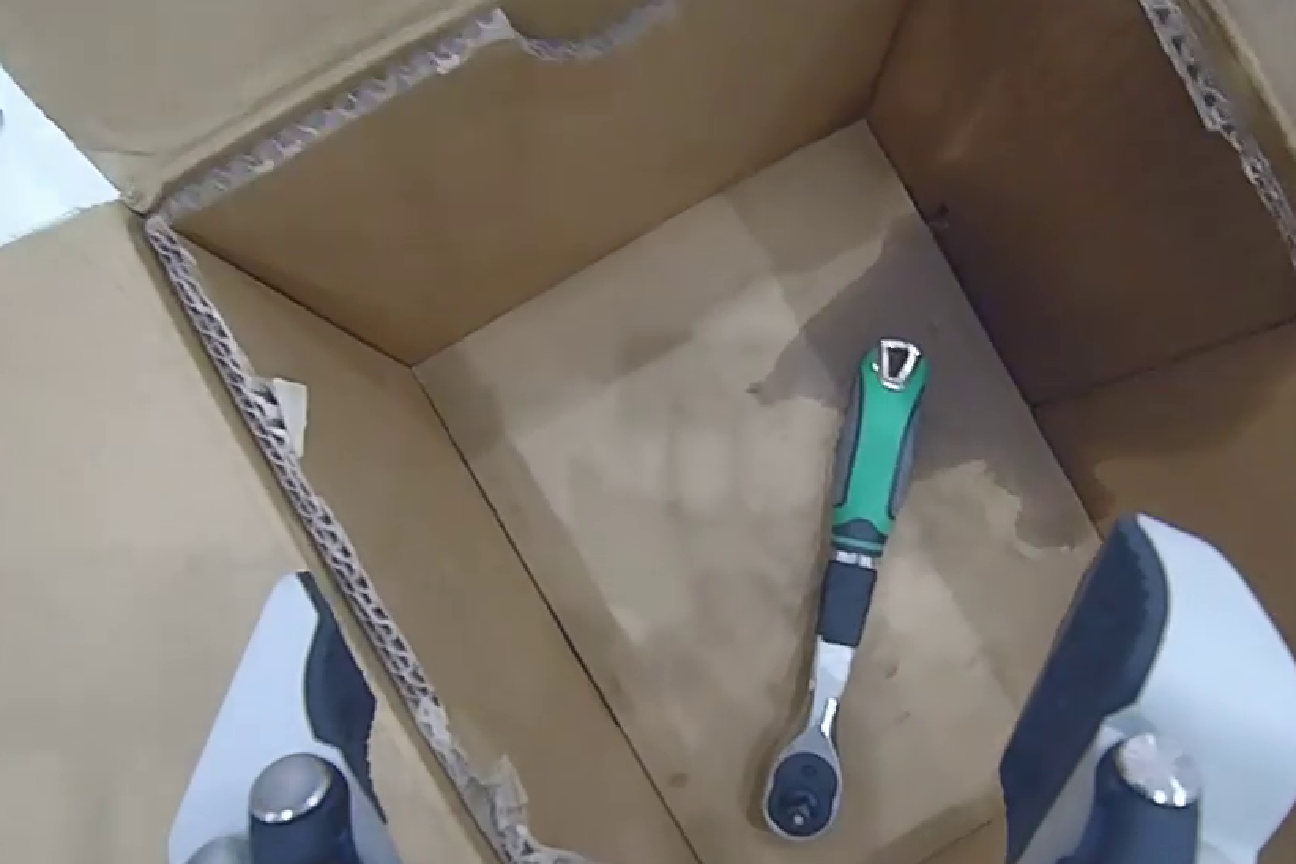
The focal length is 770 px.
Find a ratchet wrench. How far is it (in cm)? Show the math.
Position in the image: (852, 563)
Opposite edges: (794, 839), (896, 337)
Apparent size = sqrt((896 - 794)^2 + (839 - 337)^2) = 512 px
Actual size ≈ 20.1 cm
Distance = focal length * actual size / apparent size = 770 * 20.1 / 512 = 30.2 cm
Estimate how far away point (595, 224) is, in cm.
28.1
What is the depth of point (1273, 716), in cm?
7.7
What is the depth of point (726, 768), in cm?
31.3
